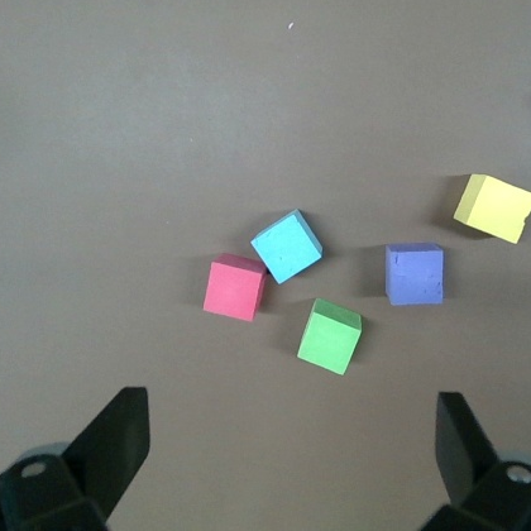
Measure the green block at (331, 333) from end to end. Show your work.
Actual span ≈ 7.6 cm
Edge pixels: (319, 364), (342, 307)
Apparent span = √((342 - 319)² + (364 - 307)²) = 61 px
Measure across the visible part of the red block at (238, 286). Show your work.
Actual span ≈ 6.3 cm
Edge pixels: (209, 280), (262, 292)
Apparent span = √((262 - 209)² + (292 - 280)²) = 54 px
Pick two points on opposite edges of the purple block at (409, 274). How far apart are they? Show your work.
Actual span ≈ 6.4 cm
Edge pixels: (386, 274), (443, 274)
Apparent span = 443 - 386 = 57 px
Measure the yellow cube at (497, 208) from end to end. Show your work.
Actual span ≈ 7.2 cm
Edge pixels: (464, 195), (525, 219)
Apparent span = √((525 - 464)² + (219 - 195)²) = 66 px
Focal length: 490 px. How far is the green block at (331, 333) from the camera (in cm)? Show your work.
Distance = focal length × actual span / apparent span = 490 × 7.6 / 61 = 61.0 cm
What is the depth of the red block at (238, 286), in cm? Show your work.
Distance = focal length × actual span / apparent span = 490 × 6.3 / 54 = 57.2 cm
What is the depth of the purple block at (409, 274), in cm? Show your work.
Distance = focal length × actual span / apparent span = 490 × 6.4 / 57 = 55.0 cm
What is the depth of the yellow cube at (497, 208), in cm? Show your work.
Distance = focal length × actual span / apparent span = 490 × 7.2 / 66 = 53.5 cm
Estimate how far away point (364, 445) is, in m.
0.65
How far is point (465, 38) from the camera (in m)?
0.58
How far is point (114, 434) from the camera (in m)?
0.13
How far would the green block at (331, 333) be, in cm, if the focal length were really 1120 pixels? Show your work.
Distance = focal length × actual span / apparent span = 1120 × 7.6 / 61 = 139.5 cm
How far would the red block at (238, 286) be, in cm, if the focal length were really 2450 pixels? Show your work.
Distance = focal length × actual span / apparent span = 2450 × 6.3 / 54 = 285.8 cm
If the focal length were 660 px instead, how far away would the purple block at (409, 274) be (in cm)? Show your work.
Distance = focal length × actual span / apparent span = 660 × 6.4 / 57 = 74.1 cm
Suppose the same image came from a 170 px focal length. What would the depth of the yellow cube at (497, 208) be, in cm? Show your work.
Distance = focal length × actual span / apparent span = 170 × 7.2 / 66 = 18.5 cm
